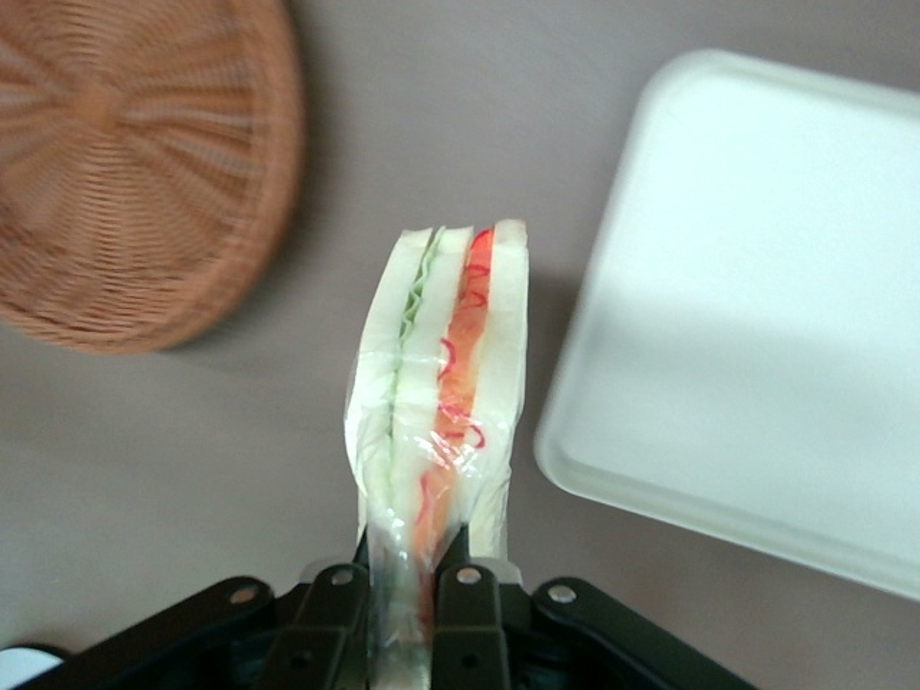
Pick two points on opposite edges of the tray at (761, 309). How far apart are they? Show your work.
Actual span ≈ 27.6 cm
Opposite edges: (721, 538), (860, 83)
Apparent span = √((860 − 721)² + (538 − 83)²) = 476 px
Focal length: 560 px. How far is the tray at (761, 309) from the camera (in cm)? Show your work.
Distance from the camera = focal length × actual span / apparent span = 560 × 27.6 / 476 = 32.5 cm
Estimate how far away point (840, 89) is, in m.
0.285
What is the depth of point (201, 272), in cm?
35.2
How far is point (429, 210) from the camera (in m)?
0.339
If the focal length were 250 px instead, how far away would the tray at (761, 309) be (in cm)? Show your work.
Distance from the camera = focal length × actual span / apparent span = 250 × 27.6 / 476 = 14.5 cm
